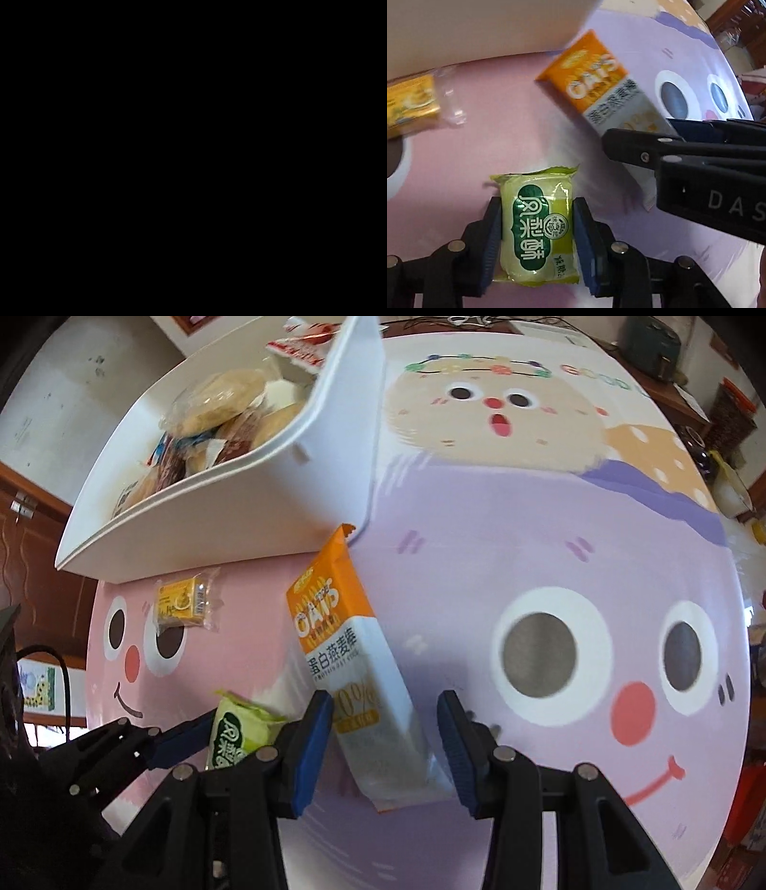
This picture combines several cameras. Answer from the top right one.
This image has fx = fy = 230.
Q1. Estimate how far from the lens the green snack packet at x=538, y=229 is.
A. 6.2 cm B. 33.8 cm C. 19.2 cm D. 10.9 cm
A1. D

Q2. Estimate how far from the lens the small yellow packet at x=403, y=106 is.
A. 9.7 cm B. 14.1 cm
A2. A

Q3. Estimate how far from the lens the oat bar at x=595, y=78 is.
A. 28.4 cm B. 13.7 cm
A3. B

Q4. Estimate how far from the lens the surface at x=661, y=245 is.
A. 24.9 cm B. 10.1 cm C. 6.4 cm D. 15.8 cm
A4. D

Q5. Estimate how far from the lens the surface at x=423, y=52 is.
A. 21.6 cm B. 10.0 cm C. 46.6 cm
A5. B

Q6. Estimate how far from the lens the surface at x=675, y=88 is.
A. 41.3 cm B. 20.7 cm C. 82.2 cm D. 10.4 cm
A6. B

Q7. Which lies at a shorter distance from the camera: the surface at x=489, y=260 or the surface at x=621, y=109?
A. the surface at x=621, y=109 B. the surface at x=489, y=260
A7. B

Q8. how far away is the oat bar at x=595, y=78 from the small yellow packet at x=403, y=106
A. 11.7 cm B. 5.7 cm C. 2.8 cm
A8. A

